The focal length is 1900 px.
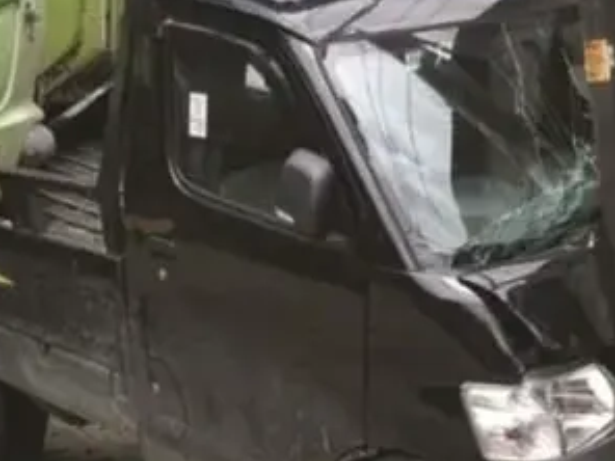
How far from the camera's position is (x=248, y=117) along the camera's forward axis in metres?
5.61

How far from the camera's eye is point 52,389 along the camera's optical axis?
6.39 metres

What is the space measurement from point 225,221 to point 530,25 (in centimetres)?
112

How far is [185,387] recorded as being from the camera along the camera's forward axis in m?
5.81

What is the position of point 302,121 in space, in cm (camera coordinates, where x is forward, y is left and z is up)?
(542, 1, 31)

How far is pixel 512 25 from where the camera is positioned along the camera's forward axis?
5786mm

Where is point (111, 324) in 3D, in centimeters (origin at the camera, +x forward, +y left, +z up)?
(616, 64, -31)

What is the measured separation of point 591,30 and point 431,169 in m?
0.59

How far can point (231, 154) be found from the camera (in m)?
5.65

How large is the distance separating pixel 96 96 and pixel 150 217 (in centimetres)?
299

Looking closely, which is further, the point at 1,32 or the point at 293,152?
the point at 1,32

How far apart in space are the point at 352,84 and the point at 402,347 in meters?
0.80

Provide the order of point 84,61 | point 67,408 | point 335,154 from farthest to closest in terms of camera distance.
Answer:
point 84,61 → point 67,408 → point 335,154

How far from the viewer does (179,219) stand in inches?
226

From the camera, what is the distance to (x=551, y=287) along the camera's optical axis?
16.9 feet

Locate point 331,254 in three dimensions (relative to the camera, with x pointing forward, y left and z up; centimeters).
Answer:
(527, -7, -7)

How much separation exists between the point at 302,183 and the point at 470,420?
0.80 meters

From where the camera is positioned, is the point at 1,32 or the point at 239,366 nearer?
the point at 239,366

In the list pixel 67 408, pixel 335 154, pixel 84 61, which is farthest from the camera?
pixel 84 61

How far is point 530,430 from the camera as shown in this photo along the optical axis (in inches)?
195

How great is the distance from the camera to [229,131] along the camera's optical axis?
5.66m

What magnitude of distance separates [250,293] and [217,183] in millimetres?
369

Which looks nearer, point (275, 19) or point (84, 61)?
point (275, 19)
